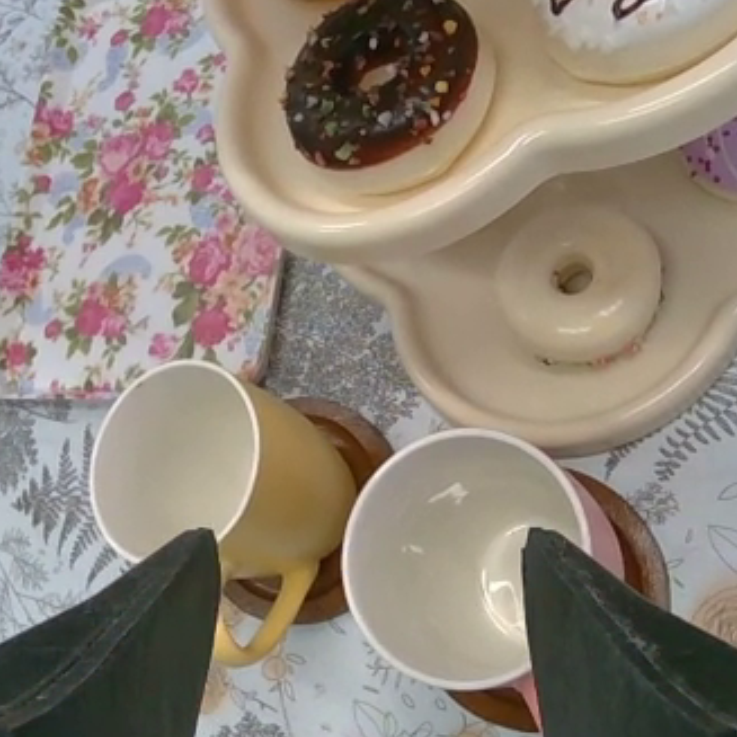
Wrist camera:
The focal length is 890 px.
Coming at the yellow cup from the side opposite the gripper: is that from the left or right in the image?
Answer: Left.
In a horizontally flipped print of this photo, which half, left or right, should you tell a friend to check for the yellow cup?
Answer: Right.
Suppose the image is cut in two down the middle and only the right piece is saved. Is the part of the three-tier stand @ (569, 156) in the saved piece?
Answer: Yes.
